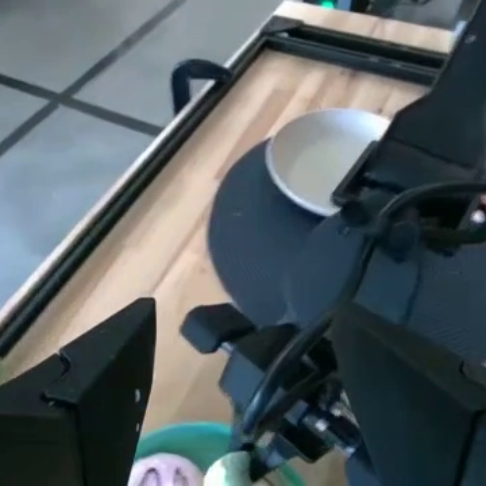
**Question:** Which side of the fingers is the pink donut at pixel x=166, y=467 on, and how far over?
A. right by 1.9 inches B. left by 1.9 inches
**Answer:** B.

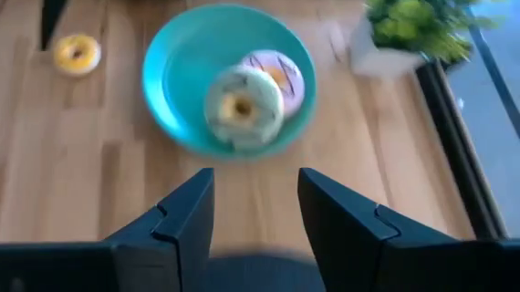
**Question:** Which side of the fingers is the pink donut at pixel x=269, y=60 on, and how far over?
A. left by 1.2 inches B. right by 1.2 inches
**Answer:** B.

